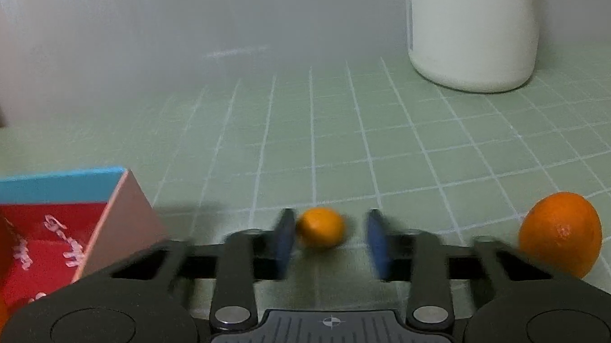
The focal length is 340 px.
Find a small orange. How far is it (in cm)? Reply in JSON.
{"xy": [321, 226], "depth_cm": 15.8}
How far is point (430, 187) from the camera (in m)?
0.193
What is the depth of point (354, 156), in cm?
22.6
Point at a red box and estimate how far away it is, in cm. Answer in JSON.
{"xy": [52, 237], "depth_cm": 16.5}
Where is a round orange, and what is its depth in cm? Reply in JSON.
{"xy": [559, 233], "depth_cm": 11.3}
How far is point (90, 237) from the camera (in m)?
0.164
